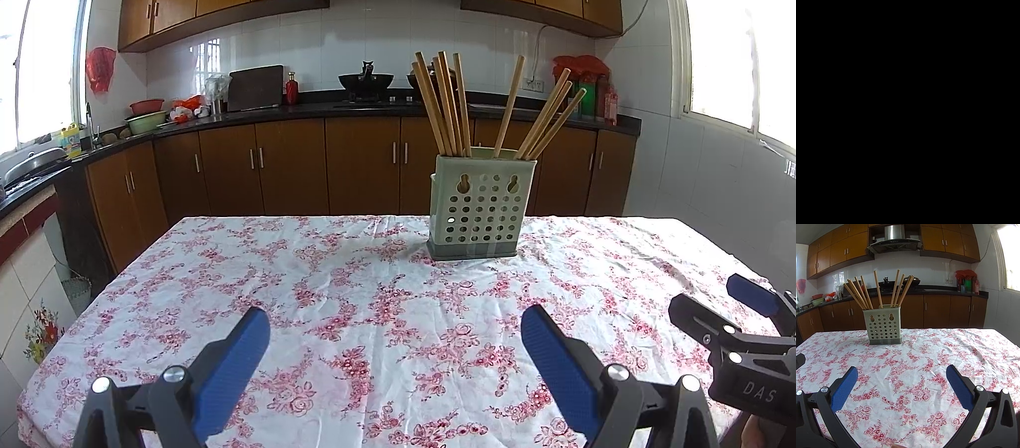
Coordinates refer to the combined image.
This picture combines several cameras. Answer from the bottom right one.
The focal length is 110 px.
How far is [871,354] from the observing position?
347 mm

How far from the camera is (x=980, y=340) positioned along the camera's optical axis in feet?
1.397

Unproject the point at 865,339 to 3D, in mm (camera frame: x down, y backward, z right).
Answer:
(16, -445, -186)

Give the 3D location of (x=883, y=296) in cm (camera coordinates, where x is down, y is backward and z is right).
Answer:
(-56.0, -141.7, -34.8)

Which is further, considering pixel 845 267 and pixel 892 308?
pixel 845 267

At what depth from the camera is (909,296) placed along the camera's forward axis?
4.682 feet

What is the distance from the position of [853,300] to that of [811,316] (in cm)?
87.9

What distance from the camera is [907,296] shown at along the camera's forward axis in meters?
1.424

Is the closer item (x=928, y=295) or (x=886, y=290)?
(x=928, y=295)

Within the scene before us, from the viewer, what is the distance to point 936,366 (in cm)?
28.9

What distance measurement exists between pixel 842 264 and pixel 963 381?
2296 mm

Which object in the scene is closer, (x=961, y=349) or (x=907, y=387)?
(x=907, y=387)

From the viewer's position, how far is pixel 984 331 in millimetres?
508

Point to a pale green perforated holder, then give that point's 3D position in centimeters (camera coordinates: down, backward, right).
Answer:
[883,327], at (-3.2, -37.6, -8.7)

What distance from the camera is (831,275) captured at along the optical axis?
1.662 metres

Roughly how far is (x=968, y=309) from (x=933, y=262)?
112.1 centimetres

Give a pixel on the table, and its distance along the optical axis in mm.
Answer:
[954, 353], 342 mm

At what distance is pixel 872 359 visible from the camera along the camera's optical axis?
0.319 m

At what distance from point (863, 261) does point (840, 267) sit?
543mm
